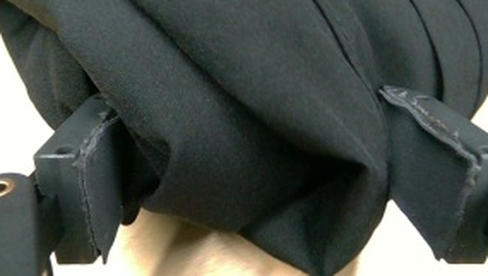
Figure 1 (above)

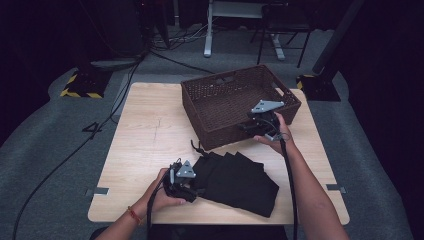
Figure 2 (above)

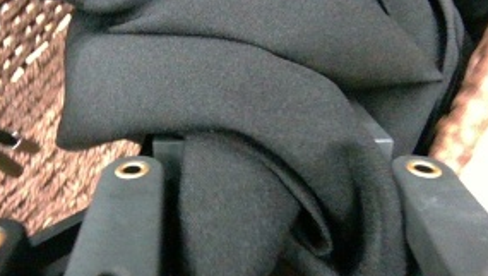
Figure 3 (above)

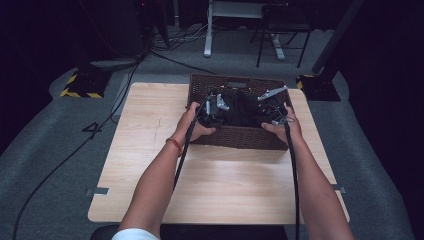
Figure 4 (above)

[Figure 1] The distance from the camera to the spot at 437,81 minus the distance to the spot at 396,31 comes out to 21 mm.
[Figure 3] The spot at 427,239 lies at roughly 62 mm from the camera.
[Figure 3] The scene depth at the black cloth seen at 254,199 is 73 mm.
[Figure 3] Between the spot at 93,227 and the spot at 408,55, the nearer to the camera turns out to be the spot at 93,227.
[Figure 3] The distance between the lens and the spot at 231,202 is 72 mm.
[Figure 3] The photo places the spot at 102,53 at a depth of 84 mm.
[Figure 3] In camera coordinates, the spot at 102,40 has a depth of 85 mm.
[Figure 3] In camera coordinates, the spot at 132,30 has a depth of 83 mm.
